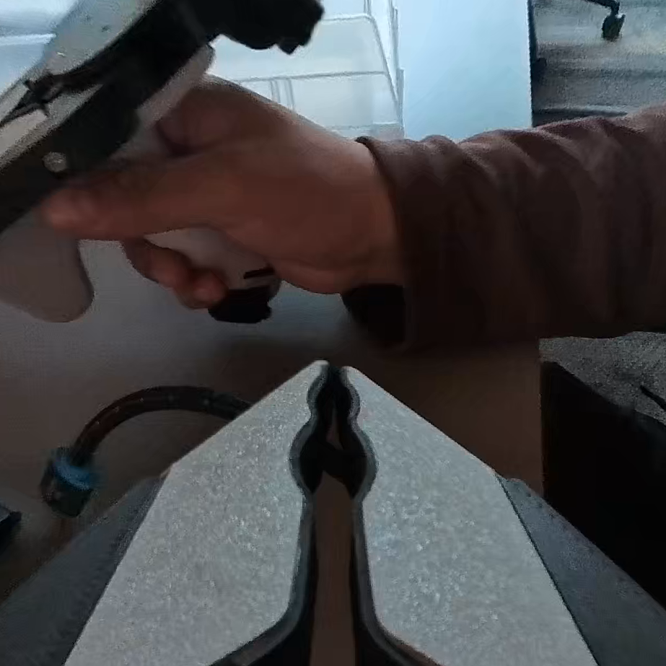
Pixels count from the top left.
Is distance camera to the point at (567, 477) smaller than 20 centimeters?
no
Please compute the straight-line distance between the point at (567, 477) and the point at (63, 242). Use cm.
The distance is about 31.1 centimeters.
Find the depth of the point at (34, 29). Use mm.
473 millimeters or so.
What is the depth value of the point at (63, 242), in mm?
Its depth is about 214 millimeters.
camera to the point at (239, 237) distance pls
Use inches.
The camera is 8.9 inches from the point at (239, 237).
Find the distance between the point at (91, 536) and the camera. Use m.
It's roughly 0.080 meters from the lens.
